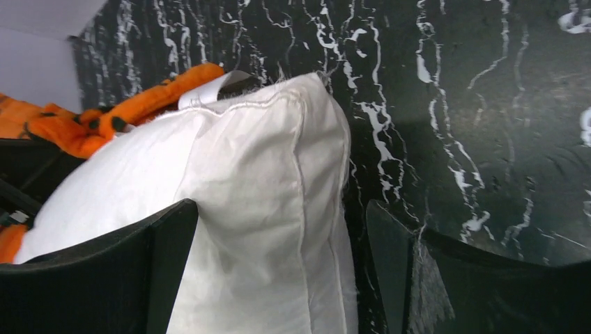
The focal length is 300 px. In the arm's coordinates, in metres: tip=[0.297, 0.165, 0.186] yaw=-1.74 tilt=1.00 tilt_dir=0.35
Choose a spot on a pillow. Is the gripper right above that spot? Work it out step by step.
Pillow: at (237, 153)
Spot straight below the gripper: (280, 205)
Offset right in the image ~ -0.009 m
Offset up in the image ~ 0.026 m
Image right, in the arm's axes = (cos(yaw), sin(yaw)) = (cos(-1.74), sin(-1.74)) = (-0.168, -0.986)
Image up, in the arm's axes = (-sin(yaw), cos(yaw)) = (0.986, -0.168)
Move = offset right * image right + offset up * image up = -0.009 * (-0.168, -0.986) + 0.026 * (0.986, -0.168) = (0.027, 0.005) m
Target = tip + move = (0.297, 0.165) + (0.027, 0.005) = (0.324, 0.170) m
Distance to move = sqrt(0.027**2 + 0.005**2) = 0.027 m
Lined up (within 0.02 m)? 0.027 >= 0.02, so no
